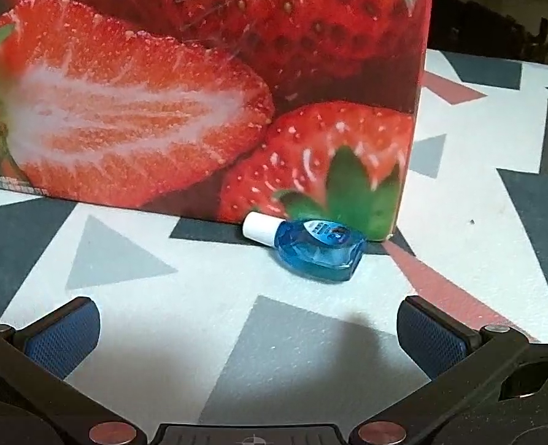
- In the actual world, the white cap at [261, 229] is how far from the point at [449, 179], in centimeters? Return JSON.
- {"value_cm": 13}
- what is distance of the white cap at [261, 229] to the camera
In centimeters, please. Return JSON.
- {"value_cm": 21}
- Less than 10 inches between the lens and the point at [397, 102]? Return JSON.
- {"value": true}
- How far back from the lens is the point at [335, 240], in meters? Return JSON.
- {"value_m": 0.20}
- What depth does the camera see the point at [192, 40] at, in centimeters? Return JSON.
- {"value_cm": 17}
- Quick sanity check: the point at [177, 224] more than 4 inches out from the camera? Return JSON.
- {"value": true}
